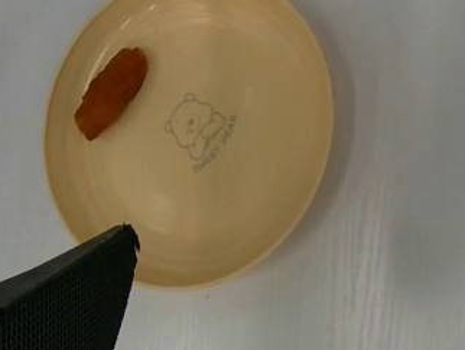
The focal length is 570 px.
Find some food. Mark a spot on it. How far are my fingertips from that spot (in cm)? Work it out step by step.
Where the fingertips would meet: at (300, 232), depth ≈ 14.9 cm
Food: at (114, 86), depth ≈ 36.8 cm
Forward = object depth − fingertip depth = 36.8 − 14.9 = 21.9 cm
Right of the fingertips ≈ -12.7 cm
Down from the fingertips ≈ -6.5 cm
Distance = √(forward² + right² + down²) = √(21.9² + (-12.7)² + (-6.5)²) = 26.1 cm
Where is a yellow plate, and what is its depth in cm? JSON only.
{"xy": [214, 161], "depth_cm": 35.6}
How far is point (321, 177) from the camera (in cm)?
31.1
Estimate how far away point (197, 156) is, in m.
0.360
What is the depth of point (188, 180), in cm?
36.0
